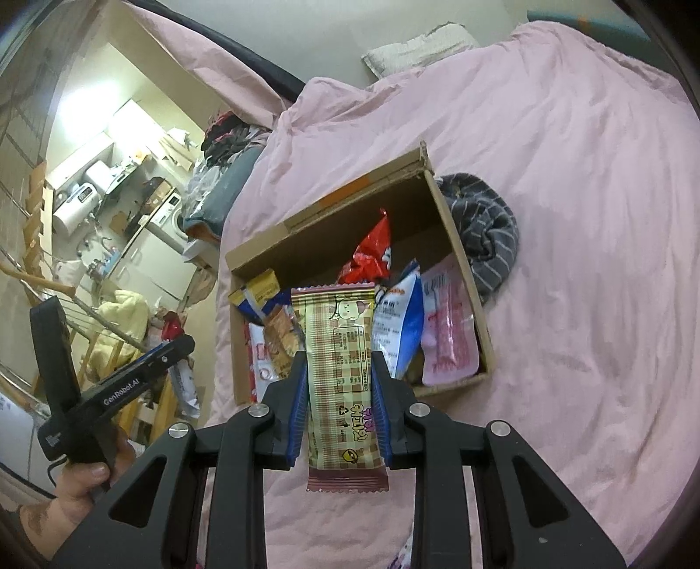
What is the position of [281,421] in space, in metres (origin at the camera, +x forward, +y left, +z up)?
(0.075, 0.018, -0.040)

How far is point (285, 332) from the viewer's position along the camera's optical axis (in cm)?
28.9

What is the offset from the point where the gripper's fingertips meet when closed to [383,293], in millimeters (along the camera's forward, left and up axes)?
(100, -37, 35)

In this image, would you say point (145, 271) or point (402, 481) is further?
point (145, 271)

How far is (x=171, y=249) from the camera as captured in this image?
7.735 feet

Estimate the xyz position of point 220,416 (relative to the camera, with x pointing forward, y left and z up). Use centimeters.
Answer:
(41.8, 21.4, -22.5)

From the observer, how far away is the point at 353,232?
297 mm

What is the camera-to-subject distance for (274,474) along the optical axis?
0.28 m

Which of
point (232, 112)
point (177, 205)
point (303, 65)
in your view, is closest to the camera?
point (232, 112)

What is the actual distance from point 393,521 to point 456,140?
0.60m

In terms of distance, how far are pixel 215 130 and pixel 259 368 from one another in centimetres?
105.5

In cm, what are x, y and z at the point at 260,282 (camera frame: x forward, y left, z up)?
(31.6, 9.5, 1.1)

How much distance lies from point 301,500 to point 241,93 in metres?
1.25

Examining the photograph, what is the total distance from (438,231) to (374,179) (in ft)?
0.53

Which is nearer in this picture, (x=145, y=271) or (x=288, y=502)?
(x=288, y=502)

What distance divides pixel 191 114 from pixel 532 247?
190.9 centimetres

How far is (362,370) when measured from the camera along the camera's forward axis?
10.5 cm

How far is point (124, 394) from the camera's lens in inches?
5.16

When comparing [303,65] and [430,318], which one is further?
[303,65]

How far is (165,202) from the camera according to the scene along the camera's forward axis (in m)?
2.35

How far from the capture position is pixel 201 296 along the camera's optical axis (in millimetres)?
2172

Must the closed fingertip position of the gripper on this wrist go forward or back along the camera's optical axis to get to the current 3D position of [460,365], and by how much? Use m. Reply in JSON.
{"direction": "forward", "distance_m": 0.056}

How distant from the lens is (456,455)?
0.180 feet

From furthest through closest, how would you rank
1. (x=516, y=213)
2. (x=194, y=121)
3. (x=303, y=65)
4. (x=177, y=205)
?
(x=177, y=205) > (x=194, y=121) > (x=303, y=65) > (x=516, y=213)

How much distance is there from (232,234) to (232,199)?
4.74 inches

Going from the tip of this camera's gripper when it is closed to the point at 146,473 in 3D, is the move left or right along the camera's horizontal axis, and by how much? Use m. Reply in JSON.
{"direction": "left", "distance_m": 0.052}

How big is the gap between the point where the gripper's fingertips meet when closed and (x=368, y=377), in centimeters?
2.7
